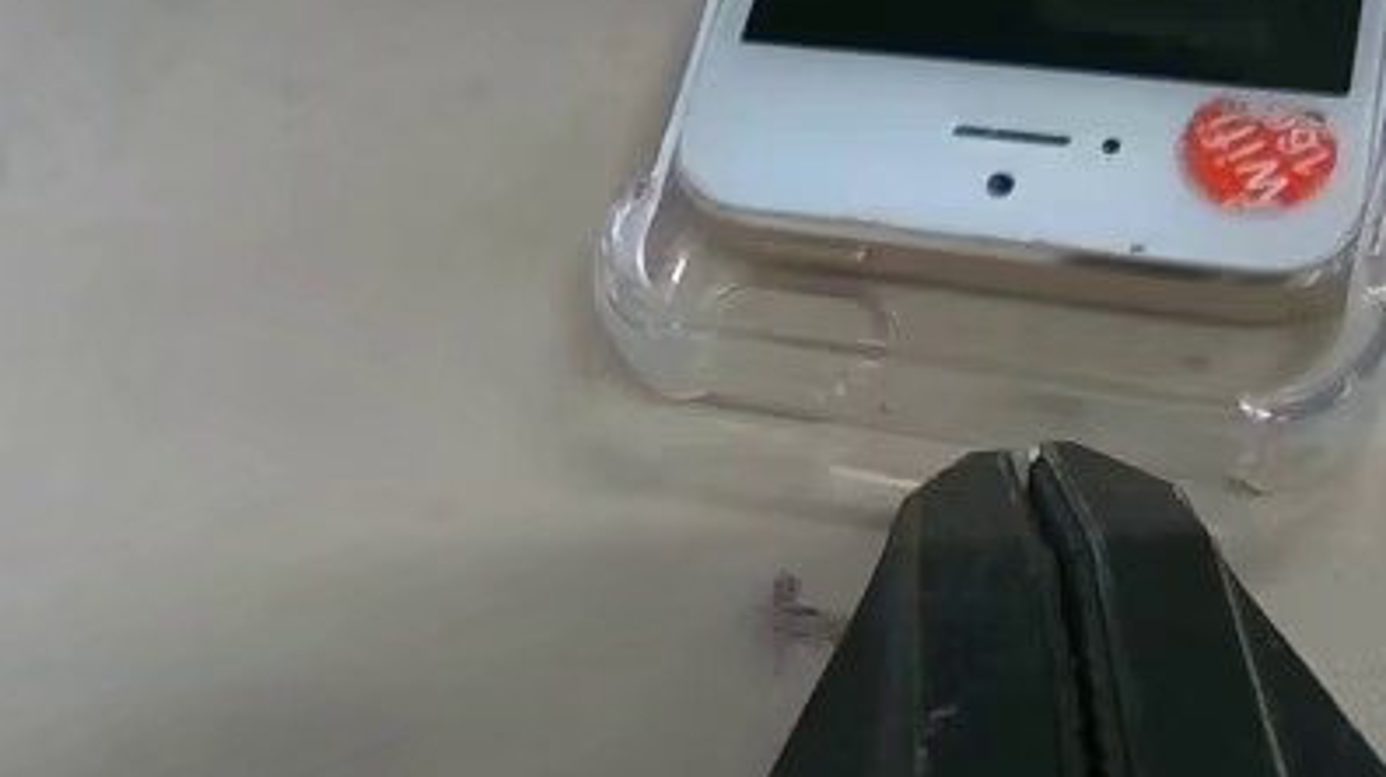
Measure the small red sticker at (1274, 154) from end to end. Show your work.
Actual span ≈ 1.1 cm
Edges: (1184, 154), (1335, 154)
Span in pixels = 1335 - 1184 = 151 px
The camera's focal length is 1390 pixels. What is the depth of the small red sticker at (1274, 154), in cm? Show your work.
Depth = focal length · actual span / span in pixels = 1390 · 1.1 / 151 = 10.1 cm
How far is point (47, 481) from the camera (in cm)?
11.6
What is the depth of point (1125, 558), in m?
0.080
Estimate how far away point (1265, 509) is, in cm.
9.9
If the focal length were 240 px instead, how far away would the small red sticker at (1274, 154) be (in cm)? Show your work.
Depth = focal length · actual span / span in pixels = 240 · 1.1 / 151 = 1.7 cm
